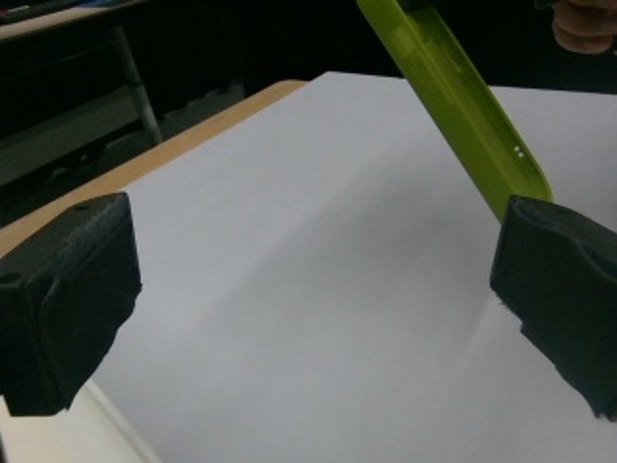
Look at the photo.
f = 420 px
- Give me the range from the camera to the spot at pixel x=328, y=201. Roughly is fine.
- 38 cm
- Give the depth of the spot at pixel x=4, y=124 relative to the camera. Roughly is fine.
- 169 cm
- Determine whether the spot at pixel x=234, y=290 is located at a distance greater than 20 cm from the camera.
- yes
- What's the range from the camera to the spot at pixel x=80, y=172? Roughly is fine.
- 199 cm
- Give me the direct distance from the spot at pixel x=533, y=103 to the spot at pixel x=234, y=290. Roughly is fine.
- 41 cm
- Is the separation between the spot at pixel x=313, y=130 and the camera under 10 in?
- no
